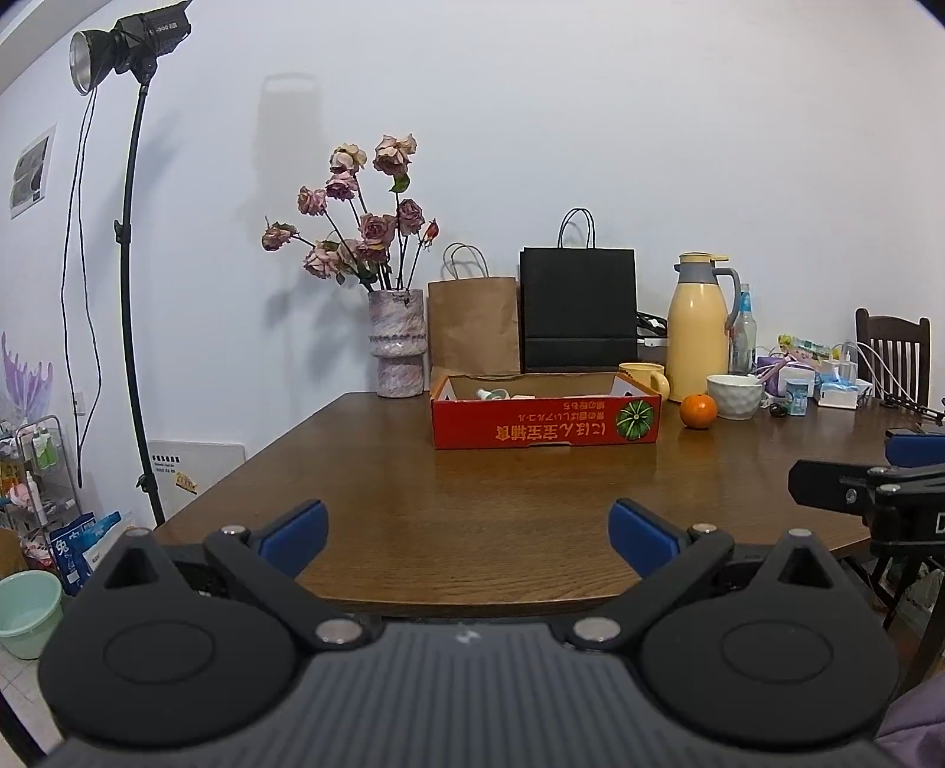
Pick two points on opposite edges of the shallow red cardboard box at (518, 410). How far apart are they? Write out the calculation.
True size ≈ 32.6 cm
Opposite edges: (431, 412), (660, 408)
Size in pixels = √((660 - 431)² + (412 - 408)²) = 229 px
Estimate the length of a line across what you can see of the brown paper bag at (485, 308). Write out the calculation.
True size ≈ 21.0 cm
Opposite edges: (428, 310), (517, 307)
Size in pixels = √((517 - 428)² + (310 - 307)²) = 89 px
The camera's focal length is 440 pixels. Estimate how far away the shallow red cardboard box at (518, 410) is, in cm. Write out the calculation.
Depth = focal length × true size / size in pixels = 440 × 32.6 / 229 = 62.6 cm
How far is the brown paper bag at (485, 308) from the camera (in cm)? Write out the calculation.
Depth = focal length × true size / size in pixels = 440 × 21.0 / 89 = 103.8 cm
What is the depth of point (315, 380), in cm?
110.8
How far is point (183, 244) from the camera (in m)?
1.045
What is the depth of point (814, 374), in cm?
73.6
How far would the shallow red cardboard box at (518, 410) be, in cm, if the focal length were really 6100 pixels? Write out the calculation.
Depth = focal length × true size / size in pixels = 6100 × 32.6 / 229 = 868.4 cm
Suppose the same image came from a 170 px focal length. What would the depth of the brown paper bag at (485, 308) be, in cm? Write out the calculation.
Depth = focal length × true size / size in pixels = 170 × 21.0 / 89 = 40.1 cm
